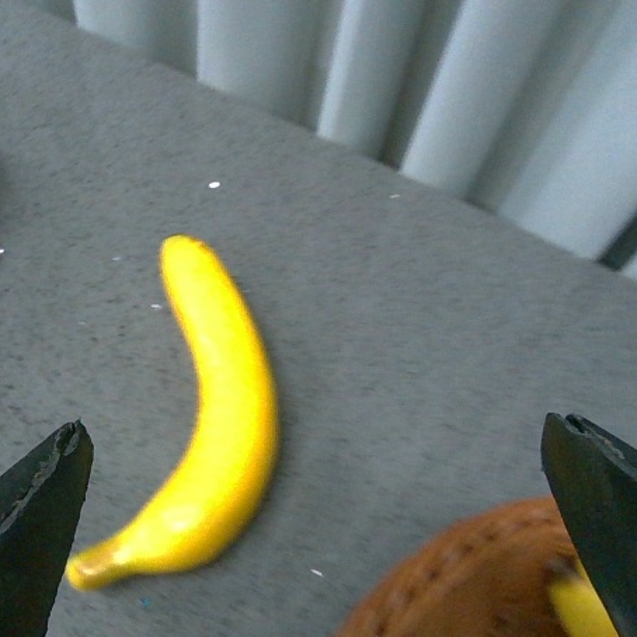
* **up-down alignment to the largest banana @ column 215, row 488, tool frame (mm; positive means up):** -114
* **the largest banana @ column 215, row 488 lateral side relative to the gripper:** left
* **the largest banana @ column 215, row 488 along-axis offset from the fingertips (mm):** 89
